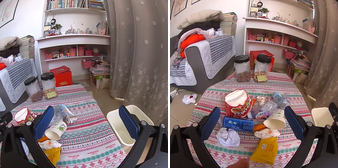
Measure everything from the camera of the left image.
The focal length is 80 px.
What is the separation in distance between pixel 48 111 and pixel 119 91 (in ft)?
2.894

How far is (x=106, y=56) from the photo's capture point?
1.211m

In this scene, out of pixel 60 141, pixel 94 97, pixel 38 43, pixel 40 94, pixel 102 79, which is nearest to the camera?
pixel 60 141

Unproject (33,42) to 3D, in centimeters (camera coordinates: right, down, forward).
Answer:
(-78.4, -63.7, 91.4)

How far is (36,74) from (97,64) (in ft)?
3.067

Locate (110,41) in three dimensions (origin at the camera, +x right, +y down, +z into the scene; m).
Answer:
(0.339, -0.545, 0.890)

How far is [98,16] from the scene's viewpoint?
1.039 m

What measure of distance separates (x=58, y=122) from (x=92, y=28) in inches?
56.08

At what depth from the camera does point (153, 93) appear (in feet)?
1.367

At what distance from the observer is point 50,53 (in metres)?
1.074

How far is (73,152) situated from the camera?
0.210 m

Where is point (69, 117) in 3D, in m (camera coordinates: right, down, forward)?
(-0.063, 0.144, 0.319)

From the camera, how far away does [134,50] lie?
506mm

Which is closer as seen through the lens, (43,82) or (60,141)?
(60,141)

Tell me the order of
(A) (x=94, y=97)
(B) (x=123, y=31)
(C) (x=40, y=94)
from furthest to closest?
(A) (x=94, y=97)
(B) (x=123, y=31)
(C) (x=40, y=94)

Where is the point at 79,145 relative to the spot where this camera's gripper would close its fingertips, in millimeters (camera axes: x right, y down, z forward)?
(-25, 199, 109)

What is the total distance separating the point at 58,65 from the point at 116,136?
1272 mm

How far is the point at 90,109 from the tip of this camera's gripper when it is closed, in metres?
0.312

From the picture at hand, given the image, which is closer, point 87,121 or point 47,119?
point 47,119

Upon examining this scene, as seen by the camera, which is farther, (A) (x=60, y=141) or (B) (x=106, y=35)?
(B) (x=106, y=35)

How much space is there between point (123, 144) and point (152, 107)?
382 mm

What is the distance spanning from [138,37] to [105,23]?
0.764 metres

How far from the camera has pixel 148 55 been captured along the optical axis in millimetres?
414

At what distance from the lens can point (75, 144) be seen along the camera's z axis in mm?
244

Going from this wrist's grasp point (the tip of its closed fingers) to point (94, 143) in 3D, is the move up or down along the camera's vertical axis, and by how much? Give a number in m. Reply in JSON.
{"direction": "down", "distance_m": 0.194}

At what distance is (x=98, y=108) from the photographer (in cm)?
43.2

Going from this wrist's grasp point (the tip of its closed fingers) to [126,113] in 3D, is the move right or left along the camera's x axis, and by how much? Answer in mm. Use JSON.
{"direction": "right", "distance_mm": 45}
